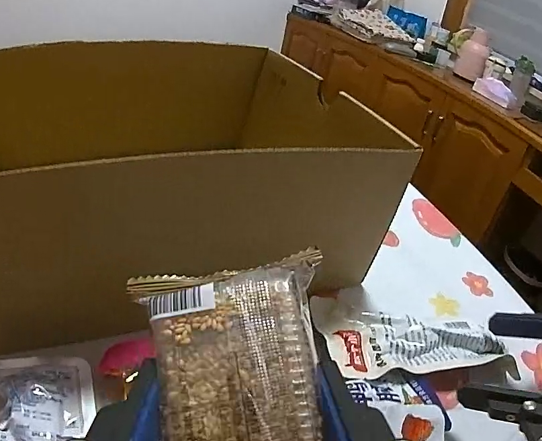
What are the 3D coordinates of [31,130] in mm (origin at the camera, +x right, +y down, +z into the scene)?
(-224, -91, 338)

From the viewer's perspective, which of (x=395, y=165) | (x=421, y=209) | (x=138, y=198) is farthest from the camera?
(x=421, y=209)

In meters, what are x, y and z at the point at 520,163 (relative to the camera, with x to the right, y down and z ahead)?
(0.826, -0.207, 1.181)

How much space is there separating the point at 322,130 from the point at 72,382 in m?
0.264

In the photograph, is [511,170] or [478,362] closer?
[478,362]

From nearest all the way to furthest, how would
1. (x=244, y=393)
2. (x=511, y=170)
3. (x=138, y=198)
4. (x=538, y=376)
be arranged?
(x=244, y=393)
(x=138, y=198)
(x=538, y=376)
(x=511, y=170)

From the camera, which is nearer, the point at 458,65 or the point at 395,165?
the point at 395,165

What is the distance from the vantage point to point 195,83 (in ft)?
1.295

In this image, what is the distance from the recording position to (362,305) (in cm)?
30.6

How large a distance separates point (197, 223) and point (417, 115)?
1.541 metres

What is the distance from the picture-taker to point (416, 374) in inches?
9.52

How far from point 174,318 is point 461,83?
167.6 centimetres

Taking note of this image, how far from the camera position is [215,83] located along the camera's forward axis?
40.6 centimetres

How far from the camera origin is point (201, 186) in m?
0.190

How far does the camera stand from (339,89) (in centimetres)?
193.1

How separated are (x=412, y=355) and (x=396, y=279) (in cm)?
9.6

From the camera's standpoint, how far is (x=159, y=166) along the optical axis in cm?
17.3

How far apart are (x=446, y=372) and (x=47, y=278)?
10.42 inches

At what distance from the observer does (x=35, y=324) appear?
196 mm

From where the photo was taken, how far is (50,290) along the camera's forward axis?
18.7 cm

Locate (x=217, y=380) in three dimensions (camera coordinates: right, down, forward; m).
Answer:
(-0.013, 0.041, 0.099)

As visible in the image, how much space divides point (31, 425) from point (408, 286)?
0.297 meters

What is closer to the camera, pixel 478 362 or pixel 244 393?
pixel 244 393
